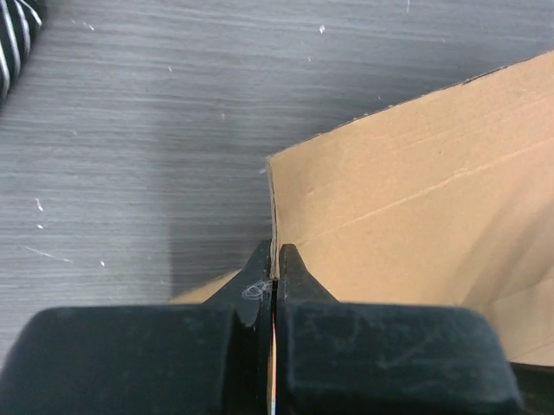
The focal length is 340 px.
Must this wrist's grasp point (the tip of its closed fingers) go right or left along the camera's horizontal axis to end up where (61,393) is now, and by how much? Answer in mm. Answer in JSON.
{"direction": "left", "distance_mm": 17}

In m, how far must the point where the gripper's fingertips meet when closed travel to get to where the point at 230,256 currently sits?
0.144

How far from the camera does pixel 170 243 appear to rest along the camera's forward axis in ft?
0.918

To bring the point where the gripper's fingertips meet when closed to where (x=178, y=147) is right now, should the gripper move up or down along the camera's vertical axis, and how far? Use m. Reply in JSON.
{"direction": "up", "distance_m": 0.067}

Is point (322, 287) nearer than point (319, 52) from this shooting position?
Yes

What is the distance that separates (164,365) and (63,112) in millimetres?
294

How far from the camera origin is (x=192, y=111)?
276 mm

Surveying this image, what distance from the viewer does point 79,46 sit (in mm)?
261

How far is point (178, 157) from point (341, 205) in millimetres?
155

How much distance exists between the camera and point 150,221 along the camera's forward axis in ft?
0.907

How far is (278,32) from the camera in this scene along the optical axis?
0.281 m

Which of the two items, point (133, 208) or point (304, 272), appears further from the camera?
point (133, 208)

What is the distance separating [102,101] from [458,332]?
29.7 cm

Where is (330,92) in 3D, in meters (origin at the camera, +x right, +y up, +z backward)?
(0.045, 0.100, -0.290)

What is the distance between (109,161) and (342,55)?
0.213 meters

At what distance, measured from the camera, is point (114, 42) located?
0.869 ft

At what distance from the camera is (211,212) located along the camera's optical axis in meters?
0.283

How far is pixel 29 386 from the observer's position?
0.030 metres

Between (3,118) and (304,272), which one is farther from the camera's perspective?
(3,118)

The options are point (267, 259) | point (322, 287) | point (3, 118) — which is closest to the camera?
point (322, 287)

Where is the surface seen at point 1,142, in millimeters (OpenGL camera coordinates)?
(-213, 52, -258)

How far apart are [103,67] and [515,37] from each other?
14.29 inches

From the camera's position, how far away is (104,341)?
0.033 m

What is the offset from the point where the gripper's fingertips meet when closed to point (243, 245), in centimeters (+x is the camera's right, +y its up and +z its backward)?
(-2.7, -1.4, -13.8)

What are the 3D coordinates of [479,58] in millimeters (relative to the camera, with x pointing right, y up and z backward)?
(184, 138, -306)

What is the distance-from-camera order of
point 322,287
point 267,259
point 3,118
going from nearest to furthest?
1. point 322,287
2. point 267,259
3. point 3,118

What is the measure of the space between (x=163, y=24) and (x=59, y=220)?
0.178 meters
